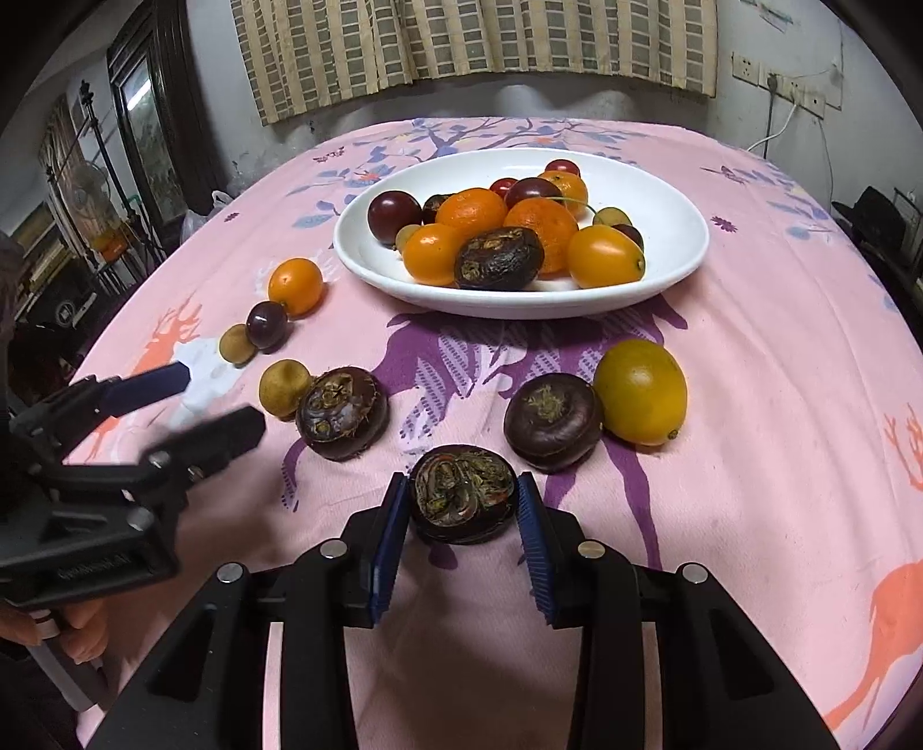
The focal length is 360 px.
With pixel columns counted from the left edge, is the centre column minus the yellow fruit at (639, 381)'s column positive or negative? negative
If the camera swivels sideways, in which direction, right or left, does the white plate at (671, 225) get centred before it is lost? right
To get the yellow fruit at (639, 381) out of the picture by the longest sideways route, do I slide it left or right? left
